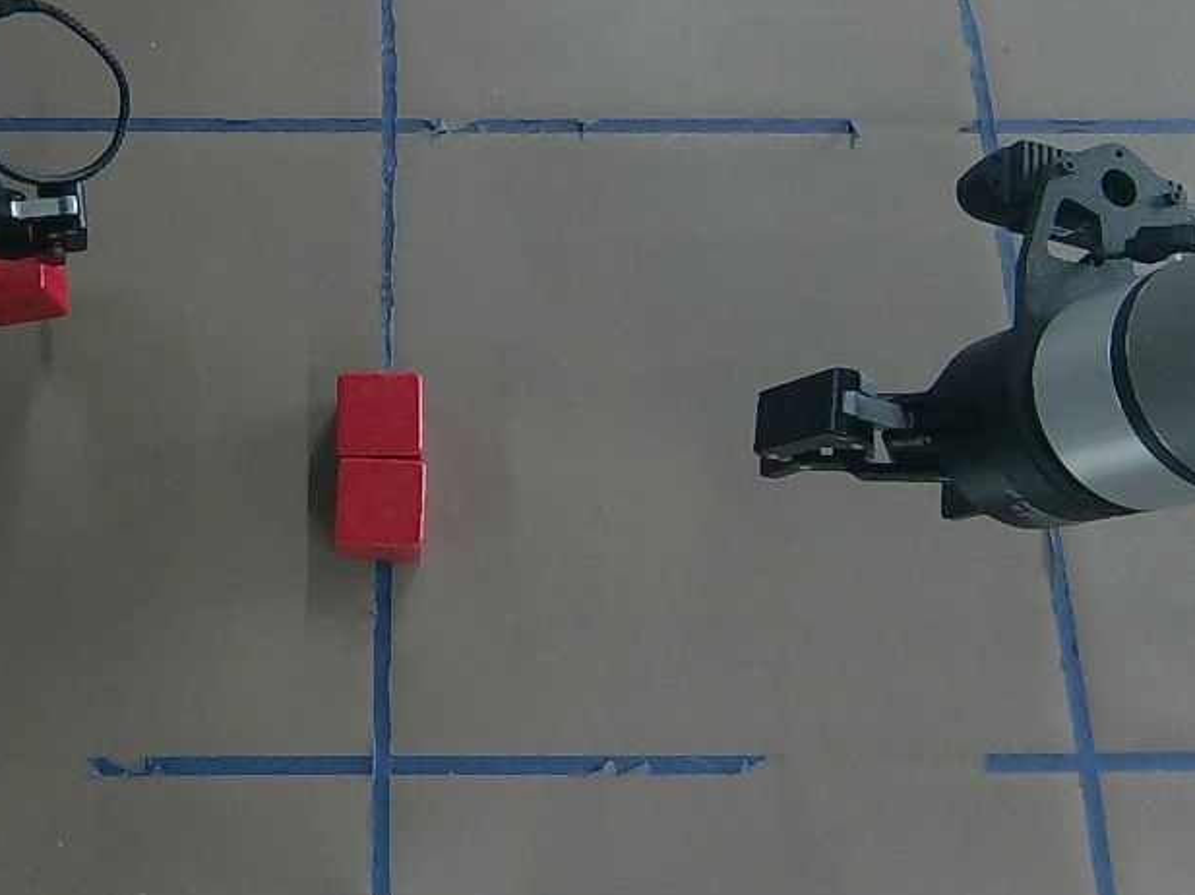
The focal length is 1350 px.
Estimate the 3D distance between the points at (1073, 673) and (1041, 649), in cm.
2.1
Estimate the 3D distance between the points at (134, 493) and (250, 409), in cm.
8.5
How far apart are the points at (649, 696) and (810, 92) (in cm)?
40.9
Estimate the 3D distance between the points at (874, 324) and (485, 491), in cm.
26.9
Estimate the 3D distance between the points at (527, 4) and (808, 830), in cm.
54.5
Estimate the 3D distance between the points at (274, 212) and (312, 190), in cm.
3.0
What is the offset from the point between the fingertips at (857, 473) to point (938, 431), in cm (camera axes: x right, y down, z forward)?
-0.7, -3.2, -11.8
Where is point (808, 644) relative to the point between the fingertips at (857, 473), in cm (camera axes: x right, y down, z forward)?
2.2, 12.0, 15.4
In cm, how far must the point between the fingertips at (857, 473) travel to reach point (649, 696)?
21.6
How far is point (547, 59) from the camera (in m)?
0.922
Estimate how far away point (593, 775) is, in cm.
75.6
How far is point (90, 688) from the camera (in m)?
0.770
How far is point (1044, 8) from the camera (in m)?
0.935
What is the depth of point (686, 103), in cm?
90.2
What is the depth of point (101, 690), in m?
0.770
